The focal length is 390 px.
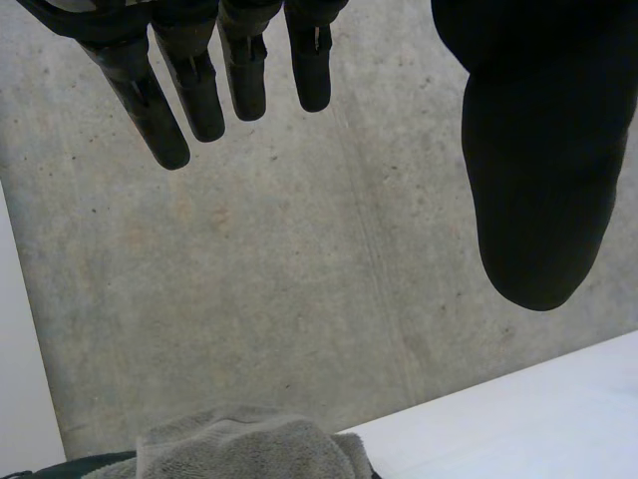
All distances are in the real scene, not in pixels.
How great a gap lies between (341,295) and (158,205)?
0.349 meters

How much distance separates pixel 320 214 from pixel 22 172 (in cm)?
49.1

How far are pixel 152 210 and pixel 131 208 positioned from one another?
0.111 feet

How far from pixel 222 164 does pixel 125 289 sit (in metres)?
0.264

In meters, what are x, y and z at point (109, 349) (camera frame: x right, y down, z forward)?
(-0.342, 0.174, 0.631)

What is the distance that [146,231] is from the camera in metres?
0.650

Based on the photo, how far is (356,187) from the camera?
708mm

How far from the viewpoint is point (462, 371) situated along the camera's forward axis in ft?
2.349

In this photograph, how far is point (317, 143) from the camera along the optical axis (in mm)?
702

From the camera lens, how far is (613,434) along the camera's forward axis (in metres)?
0.470

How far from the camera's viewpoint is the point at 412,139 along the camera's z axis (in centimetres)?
72.9

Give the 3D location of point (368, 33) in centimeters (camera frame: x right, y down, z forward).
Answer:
(9.1, -39.2, 72.9)

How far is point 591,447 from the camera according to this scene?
45.5 cm

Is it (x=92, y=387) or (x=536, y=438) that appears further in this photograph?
(x=92, y=387)

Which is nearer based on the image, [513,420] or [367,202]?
[513,420]

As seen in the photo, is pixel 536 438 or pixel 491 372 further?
pixel 491 372

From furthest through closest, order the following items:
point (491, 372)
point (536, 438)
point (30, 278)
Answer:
1. point (491, 372)
2. point (30, 278)
3. point (536, 438)

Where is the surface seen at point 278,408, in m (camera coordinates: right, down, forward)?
(-0.070, 0.282, 0.664)

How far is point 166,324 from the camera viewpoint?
25.44 inches

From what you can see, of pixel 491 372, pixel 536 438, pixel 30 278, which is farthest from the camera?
pixel 491 372

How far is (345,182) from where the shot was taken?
2.314 feet

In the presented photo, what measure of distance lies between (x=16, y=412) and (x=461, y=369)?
70.7 cm

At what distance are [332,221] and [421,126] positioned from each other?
0.816 ft
